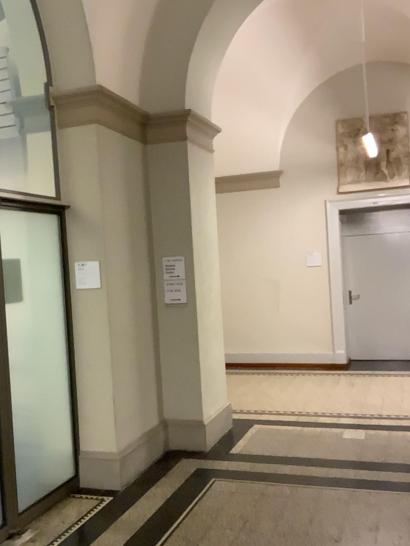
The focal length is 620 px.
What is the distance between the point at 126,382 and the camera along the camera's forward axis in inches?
190

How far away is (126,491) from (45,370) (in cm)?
107

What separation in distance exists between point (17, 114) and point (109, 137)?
2.44 ft

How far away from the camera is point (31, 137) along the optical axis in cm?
478

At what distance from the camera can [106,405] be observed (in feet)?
15.2

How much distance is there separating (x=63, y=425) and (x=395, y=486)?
246cm

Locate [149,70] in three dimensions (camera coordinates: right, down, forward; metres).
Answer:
(-0.44, -1.61, 4.91)

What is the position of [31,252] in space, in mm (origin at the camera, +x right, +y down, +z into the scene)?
(-1221, -145, 4302)

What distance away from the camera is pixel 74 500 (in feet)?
14.4

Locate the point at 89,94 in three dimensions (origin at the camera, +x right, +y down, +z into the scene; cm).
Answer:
(-89, -137, 470)

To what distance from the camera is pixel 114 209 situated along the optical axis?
15.9ft

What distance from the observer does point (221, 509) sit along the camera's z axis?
411 centimetres

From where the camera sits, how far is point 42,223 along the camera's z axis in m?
4.46

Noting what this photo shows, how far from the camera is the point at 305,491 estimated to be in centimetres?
435

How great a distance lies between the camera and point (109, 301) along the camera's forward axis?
4.73m
